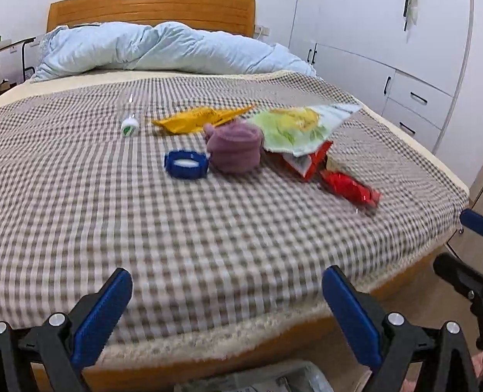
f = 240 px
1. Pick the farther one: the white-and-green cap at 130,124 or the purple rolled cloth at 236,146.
The white-and-green cap.
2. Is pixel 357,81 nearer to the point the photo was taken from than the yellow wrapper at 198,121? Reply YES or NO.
NO.
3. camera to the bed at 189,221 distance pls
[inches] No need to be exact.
Roughly 9 inches.
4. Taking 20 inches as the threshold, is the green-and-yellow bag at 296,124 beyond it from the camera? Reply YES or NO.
NO.
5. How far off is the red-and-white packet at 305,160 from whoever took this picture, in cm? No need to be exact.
Roughly 32 centimeters.
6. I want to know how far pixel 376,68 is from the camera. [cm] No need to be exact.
Roughly 122 centimeters.
